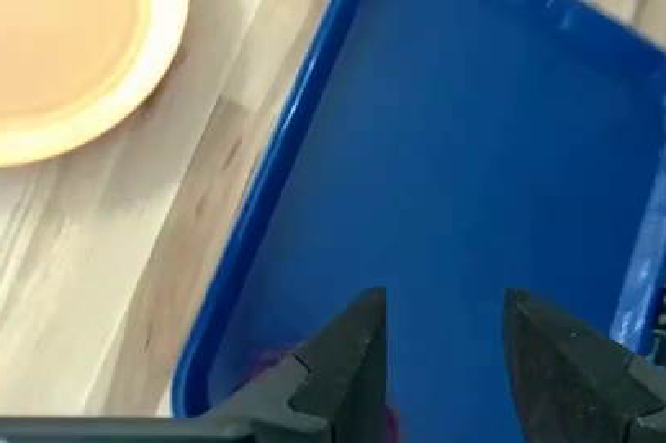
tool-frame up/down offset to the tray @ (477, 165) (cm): down 5.5
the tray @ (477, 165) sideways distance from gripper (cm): right 5.1
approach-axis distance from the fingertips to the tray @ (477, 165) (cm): 34.4
